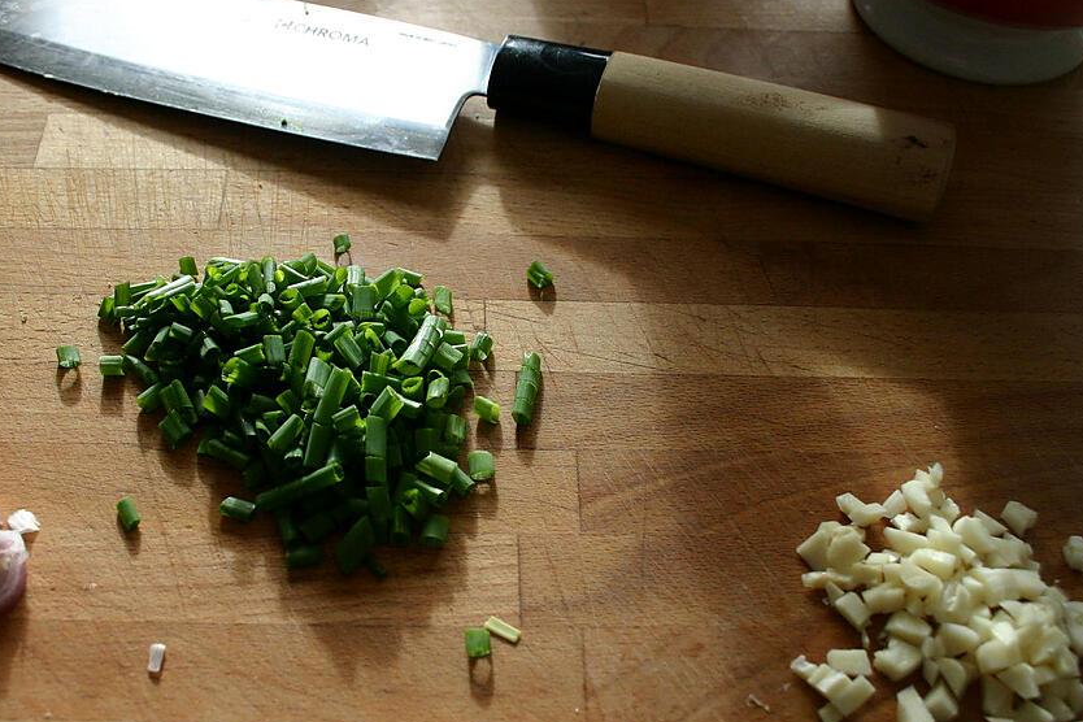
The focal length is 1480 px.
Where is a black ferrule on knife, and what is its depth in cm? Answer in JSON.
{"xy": [546, 82], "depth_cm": 42.3}
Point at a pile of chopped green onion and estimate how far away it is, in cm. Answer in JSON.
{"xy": [309, 395], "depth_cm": 36.0}
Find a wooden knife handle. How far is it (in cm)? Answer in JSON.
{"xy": [731, 125], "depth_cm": 41.3}
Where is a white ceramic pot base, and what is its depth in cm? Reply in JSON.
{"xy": [965, 35], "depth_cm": 44.7}
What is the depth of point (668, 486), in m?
0.37
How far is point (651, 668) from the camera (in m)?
0.34
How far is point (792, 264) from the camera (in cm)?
40.7
